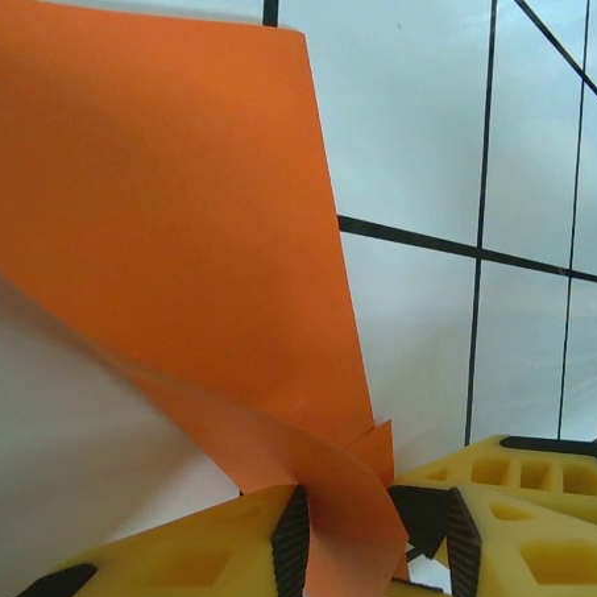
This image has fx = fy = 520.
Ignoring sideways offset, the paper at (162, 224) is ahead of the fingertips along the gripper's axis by 2 cm.
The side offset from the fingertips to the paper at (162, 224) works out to 4 cm to the left.
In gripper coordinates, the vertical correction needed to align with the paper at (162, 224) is 5 cm up.
